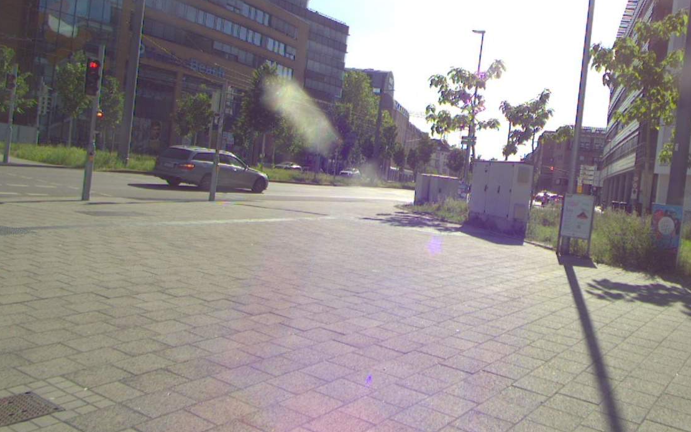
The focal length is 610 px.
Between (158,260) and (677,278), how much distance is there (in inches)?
333

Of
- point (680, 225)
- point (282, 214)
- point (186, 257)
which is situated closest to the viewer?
point (186, 257)

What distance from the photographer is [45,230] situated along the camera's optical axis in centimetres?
986

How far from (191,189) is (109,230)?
14040mm

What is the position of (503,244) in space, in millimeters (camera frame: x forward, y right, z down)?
(13503, 3572, 623)

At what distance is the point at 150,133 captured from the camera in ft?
257

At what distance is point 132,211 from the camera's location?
45.2ft

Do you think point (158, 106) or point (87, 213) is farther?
point (158, 106)

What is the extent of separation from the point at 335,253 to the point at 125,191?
12.1 metres

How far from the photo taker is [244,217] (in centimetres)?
1444

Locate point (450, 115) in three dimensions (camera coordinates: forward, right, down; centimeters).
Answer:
(2423, 424, -387)

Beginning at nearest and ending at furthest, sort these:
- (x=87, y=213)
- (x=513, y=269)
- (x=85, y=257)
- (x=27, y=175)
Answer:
(x=85, y=257), (x=513, y=269), (x=87, y=213), (x=27, y=175)

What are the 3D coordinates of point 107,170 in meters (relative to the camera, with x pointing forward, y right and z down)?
(27.37, -9.76, -1.88)

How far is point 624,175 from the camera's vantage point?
64137 mm

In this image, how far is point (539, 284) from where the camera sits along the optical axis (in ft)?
27.3

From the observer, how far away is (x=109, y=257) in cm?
795

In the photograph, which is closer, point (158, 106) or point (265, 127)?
point (265, 127)

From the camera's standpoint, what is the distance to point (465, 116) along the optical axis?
84.1ft

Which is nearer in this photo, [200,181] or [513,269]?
[513,269]

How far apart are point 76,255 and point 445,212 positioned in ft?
52.5

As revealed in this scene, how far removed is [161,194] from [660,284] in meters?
15.4

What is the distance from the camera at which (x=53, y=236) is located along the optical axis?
9.32m

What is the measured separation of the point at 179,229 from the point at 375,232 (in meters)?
4.33
